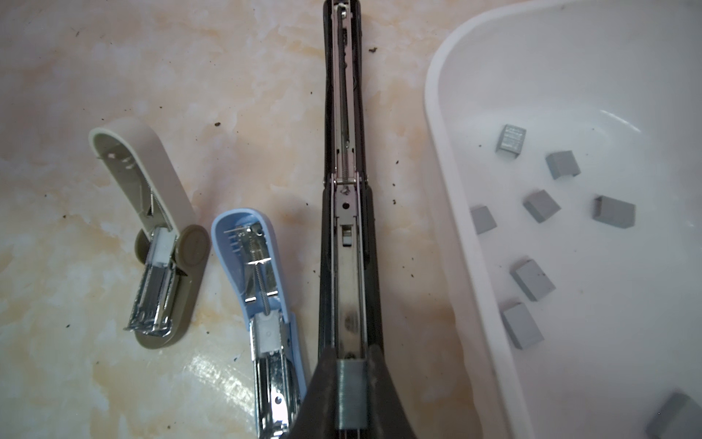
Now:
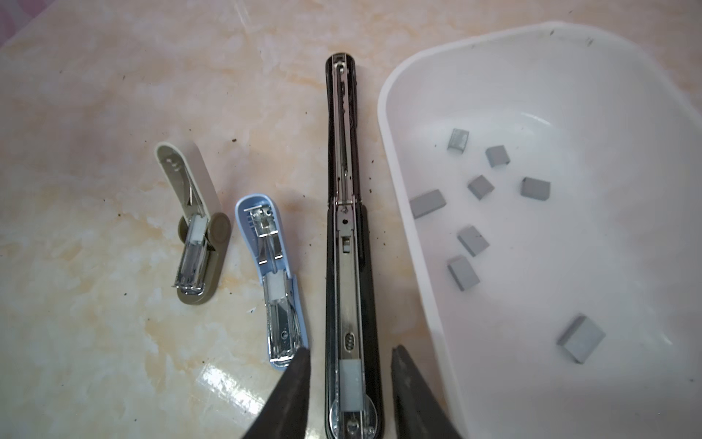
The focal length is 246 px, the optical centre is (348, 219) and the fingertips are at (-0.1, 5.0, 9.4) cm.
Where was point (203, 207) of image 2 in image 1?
[169, 219]
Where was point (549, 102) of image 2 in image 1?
[636, 96]
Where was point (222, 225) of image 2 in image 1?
[197, 242]
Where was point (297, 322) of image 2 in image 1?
[295, 382]
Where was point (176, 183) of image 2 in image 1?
[128, 186]
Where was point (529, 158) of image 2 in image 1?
[603, 171]
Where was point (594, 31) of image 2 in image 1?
out of view
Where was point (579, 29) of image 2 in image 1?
out of view
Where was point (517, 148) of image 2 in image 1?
[586, 155]
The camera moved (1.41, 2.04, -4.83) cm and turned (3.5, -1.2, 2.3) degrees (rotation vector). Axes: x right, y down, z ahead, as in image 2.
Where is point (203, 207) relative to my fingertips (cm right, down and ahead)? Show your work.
In image 1: (169, 219)
Lens distortion: small
Corrected for the turn = (169, 219) rotated by (-3.5, 1.2, -2.3) degrees = (177, 241)
Disparity in y = 241 - 207 = 34 px
Pixels from centre = 241 - 219 = 22 px
Depth = (focal length × move down - pixels from centre × move ahead) / disparity = (246 × 2.04 - 22 × (-4.83)) / 34 = (501.84 - (-106.26)) / 34 = 608.1 / 34 = 17.9 cm
Right of the camera = (x - centre x) × depth / focal length = (203 - 348) × 17.9 / 246 = -10.6 cm
Down from the camera = (y - centre y) × depth / focal length = (207 - 219) × 17.9 / 246 = -0.9 cm
Offset = (right, down, depth) - fingertips = (-10.6, -0.9, 17.9) - (-0.1, 5.0, 9.4) = (-10.5, -5.9, 8.5) cm
Between the fingers? no
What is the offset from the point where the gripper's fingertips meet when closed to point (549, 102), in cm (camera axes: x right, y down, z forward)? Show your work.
In image 1: (636, 96)
Lens distortion: small
Corrected for the turn = (636, 96) rotated by (-3.5, 1.2, -2.3) degrees = (635, 100)
Disparity in x = 635 - 549 = 86 px
Pixels from centre = 635 - 348 = 287 px
Depth = (focal length × move right - pixels from centre × move ahead) / disparity = (246 × 1.41 - 287 × (-4.83)) / 86 = (346.86 - (-1386.21)) / 86 = 1733.07 / 86 = 20.2 cm
Right of the camera ≈ 16.5 cm
Down from the camera ≈ -9.0 cm
Offset = (right, down, depth) - fingertips = (16.5, -9.0, 20.2) - (-0.1, 5.0, 9.4) = (16.6, -14.0, 10.8) cm
Between the fingers? no
